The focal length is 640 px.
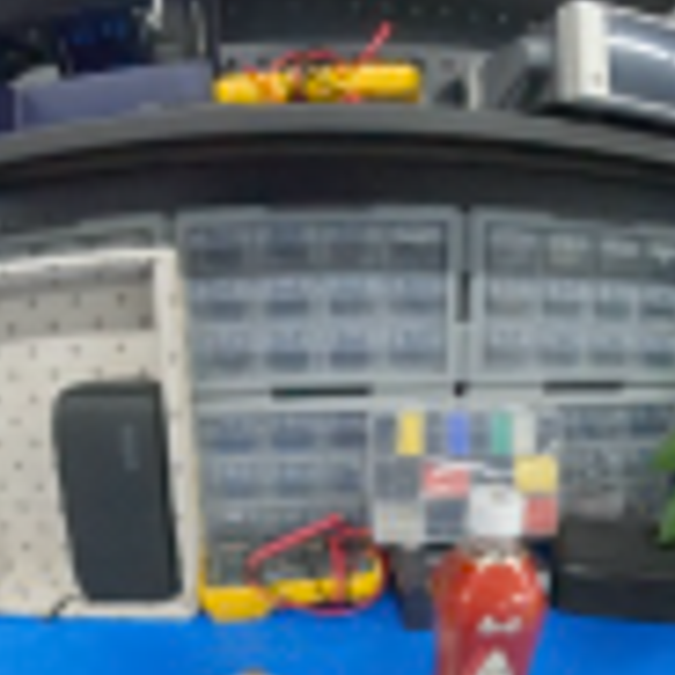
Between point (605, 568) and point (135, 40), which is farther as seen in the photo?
point (135, 40)

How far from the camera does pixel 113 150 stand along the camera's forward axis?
51.3cm

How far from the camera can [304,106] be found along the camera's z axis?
46.8 cm

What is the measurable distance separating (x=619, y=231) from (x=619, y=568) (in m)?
0.35

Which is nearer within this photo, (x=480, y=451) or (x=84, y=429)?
(x=84, y=429)

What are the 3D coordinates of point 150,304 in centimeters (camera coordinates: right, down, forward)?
(-17.9, -3.6, 60.2)

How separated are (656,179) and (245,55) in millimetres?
511

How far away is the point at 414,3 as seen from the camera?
742 millimetres

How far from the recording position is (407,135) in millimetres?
518

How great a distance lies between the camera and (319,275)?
0.63m

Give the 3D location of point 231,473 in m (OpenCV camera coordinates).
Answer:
(-0.112, 0.140, 0.657)

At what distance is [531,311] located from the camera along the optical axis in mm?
654

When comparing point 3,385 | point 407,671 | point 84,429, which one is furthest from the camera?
point 3,385

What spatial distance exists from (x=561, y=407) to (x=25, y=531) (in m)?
0.60

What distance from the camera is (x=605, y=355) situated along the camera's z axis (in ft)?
2.19

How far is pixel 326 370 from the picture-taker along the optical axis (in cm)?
64.9

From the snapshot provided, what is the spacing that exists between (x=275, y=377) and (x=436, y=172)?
33.7cm

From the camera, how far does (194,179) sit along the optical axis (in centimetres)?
76.5

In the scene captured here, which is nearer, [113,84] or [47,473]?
[113,84]

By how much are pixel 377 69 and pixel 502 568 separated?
0.42 metres

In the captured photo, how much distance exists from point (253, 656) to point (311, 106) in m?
0.46

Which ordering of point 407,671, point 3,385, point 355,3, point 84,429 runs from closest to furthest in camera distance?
point 407,671
point 84,429
point 3,385
point 355,3

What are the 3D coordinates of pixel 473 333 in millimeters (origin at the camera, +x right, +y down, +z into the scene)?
(139, -6, 653)
